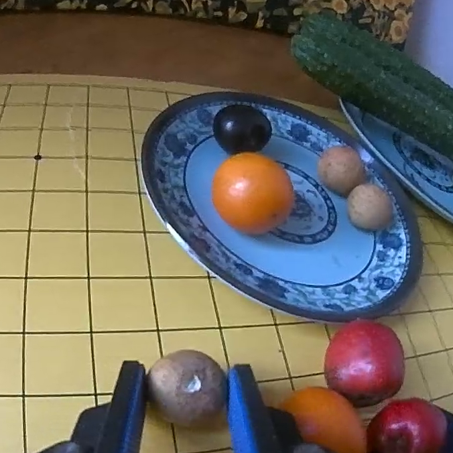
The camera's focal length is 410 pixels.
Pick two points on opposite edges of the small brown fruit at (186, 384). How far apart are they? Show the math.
Real size ≈ 2.4 cm
Opposite edges: (186, 349), (186, 427)
Size in pixels = 427 - 349 = 78 px
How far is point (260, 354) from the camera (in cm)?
14.9
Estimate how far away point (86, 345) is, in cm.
13.6
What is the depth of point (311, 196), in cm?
20.4
